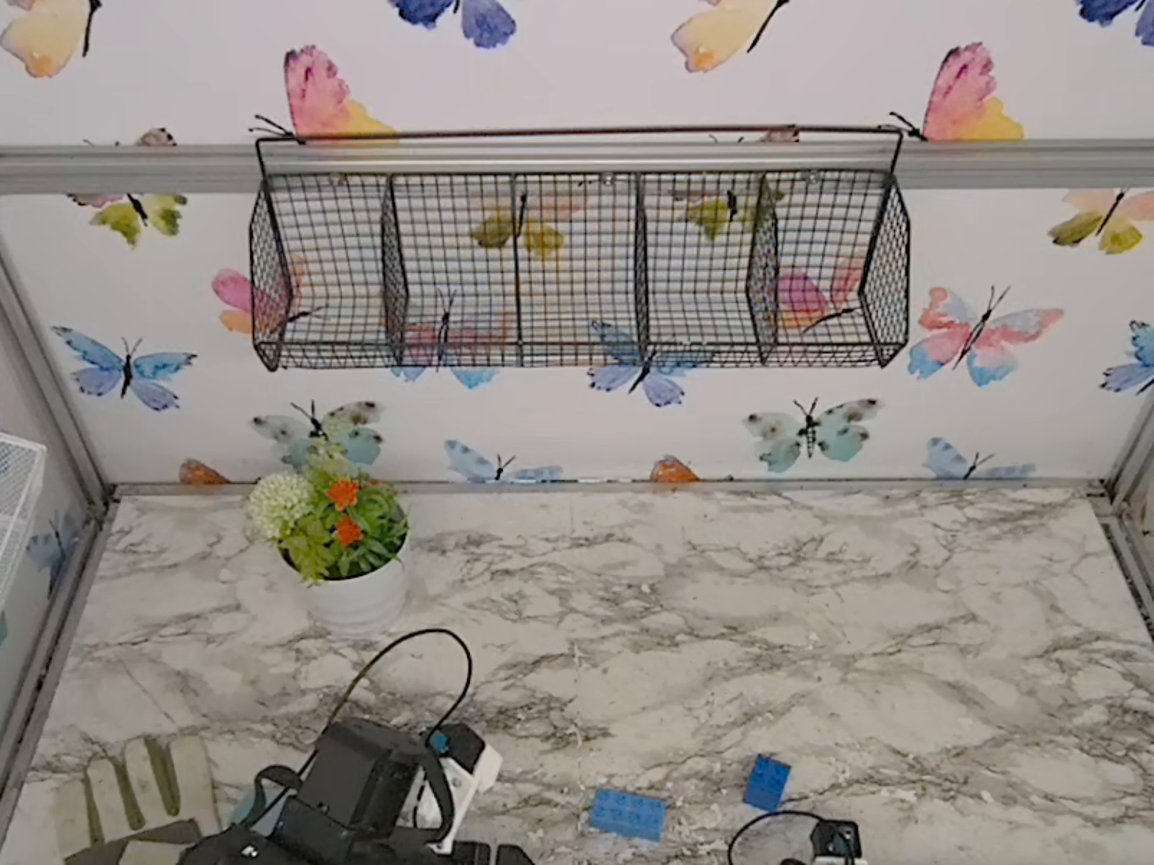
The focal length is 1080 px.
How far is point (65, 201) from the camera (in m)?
0.99
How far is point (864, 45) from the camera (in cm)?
89.3
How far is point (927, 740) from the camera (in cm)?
102.8
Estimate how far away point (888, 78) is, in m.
0.92
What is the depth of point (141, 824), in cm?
95.5
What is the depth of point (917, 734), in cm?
102.9
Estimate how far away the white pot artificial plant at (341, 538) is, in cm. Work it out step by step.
Opposite edges: (288, 574), (394, 503)
True size: about 11.5 cm
Size in the image = sqrt((394 - 288)^2 + (574 - 503)^2) = 128 px
Depth = focal length * true size / size in the image = 1080 * 11.5 / 128 = 97.0 cm
